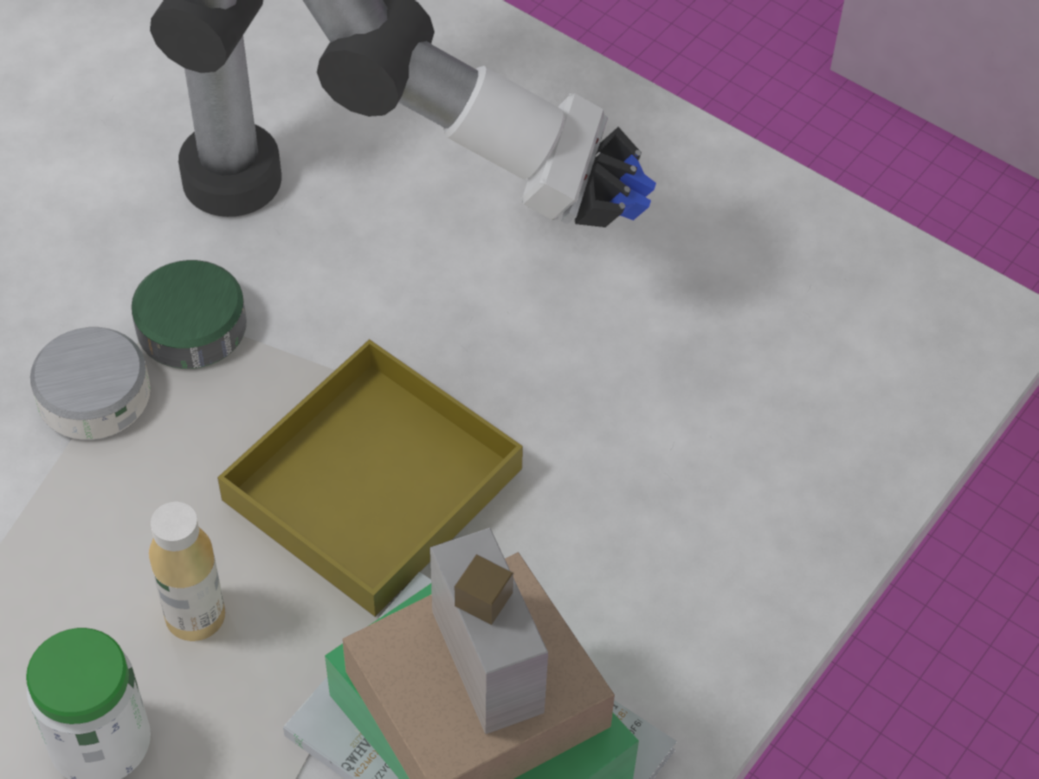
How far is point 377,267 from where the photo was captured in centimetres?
160.5

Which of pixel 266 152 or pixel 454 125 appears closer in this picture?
pixel 454 125

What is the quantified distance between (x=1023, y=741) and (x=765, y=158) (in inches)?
39.65

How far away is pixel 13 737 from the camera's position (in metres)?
1.361

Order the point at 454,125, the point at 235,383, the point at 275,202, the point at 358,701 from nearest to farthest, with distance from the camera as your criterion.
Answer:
the point at 358,701, the point at 454,125, the point at 235,383, the point at 275,202

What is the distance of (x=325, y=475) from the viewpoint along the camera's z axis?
4.868ft

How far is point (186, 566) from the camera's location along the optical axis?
1.331m

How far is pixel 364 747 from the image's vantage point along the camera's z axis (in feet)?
4.419

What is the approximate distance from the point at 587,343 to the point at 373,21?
319 millimetres

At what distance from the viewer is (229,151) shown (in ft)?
5.213

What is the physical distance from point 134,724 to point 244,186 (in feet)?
1.582

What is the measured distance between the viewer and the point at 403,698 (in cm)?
125.1

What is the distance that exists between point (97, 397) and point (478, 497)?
29.0cm

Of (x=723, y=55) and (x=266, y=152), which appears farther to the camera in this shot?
(x=723, y=55)

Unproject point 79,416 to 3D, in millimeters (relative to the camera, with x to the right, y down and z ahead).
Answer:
(-321, 20, 1474)

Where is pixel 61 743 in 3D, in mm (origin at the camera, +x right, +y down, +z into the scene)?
(-293, 226, 1289)

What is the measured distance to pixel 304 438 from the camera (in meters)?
1.503
